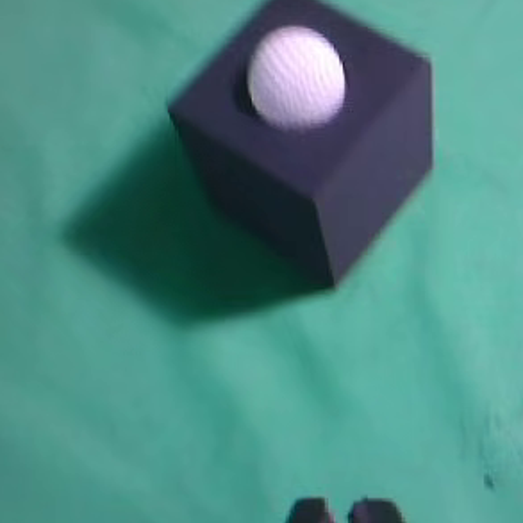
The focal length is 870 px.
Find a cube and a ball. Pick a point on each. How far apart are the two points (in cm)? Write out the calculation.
Cube: at (316, 190), depth ≈ 34.4 cm
Ball: at (297, 81), depth ≈ 35.1 cm
Offset in the image plane ≈ 4.5 cm
Depth offset = 35.1 - 34.4 = 0.7 cm
Straight-line distance = √(offset in the image plane² + depth offset²) = √(4.5² + 0.7²) = 4.6 cm
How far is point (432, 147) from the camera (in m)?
0.446
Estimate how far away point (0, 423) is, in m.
0.406
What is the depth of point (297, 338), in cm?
41.0
